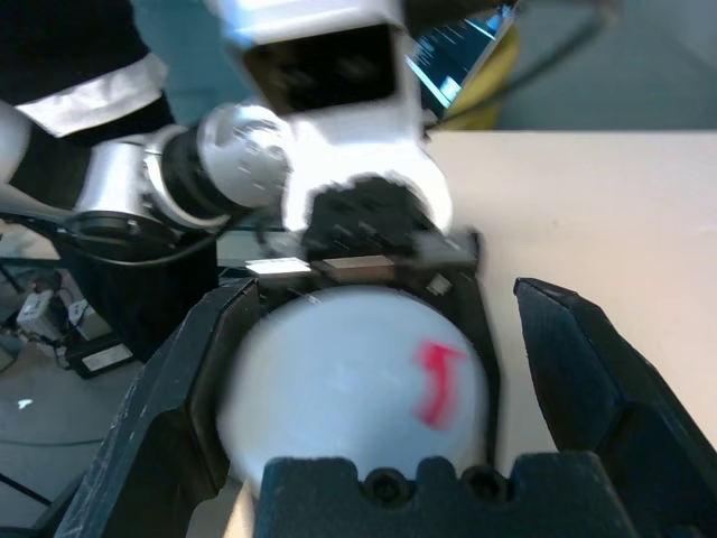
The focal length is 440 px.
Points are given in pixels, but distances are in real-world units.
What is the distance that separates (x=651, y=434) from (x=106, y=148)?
345mm

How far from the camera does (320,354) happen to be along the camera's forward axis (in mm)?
105

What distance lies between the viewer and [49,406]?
1154 millimetres

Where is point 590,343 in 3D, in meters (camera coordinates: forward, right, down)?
(0.089, 0.048, 0.015)

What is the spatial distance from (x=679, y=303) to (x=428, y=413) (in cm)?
37.9

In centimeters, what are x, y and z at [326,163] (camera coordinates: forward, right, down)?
(17.8, -1.1, -4.2)

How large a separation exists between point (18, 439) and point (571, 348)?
4.579 feet

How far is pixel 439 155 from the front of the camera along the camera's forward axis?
62.0 centimetres

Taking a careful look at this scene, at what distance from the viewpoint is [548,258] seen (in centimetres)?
43.0

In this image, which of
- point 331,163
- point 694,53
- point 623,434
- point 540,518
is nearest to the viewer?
point 540,518

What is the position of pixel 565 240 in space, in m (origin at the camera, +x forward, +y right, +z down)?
(0.450, 0.217, -0.028)

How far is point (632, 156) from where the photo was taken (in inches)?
22.43

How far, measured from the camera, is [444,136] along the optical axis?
664mm

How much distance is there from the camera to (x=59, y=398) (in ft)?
3.840

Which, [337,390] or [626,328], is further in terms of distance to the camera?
[626,328]

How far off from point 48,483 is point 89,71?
91.5 centimetres

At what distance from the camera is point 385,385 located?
100 millimetres

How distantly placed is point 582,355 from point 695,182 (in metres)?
0.562

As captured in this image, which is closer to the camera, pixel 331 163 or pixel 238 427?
pixel 238 427

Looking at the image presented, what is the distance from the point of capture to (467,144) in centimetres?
63.9

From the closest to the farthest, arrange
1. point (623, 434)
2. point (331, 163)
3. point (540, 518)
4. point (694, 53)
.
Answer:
point (540, 518), point (623, 434), point (331, 163), point (694, 53)

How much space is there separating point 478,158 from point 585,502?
0.594 meters

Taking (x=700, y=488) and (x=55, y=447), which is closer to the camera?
(x=700, y=488)
